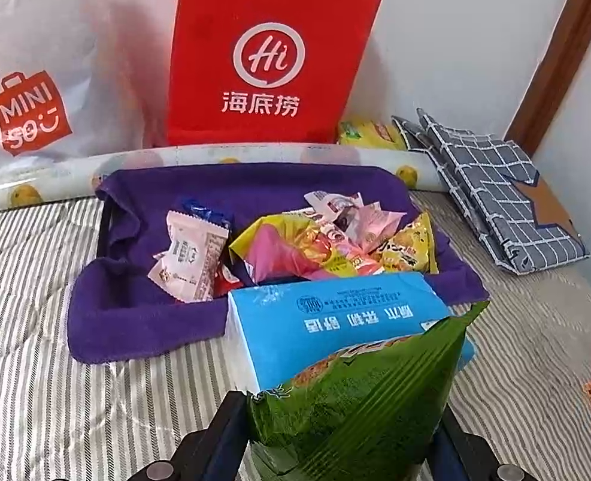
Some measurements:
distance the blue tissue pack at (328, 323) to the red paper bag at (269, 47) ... 13.2 in
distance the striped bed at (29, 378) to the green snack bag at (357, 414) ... 10.0 in
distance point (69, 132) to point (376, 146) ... 16.5 in
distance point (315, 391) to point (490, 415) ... 9.4 in
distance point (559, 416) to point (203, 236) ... 14.1 in
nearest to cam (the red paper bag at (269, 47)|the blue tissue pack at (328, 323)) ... the blue tissue pack
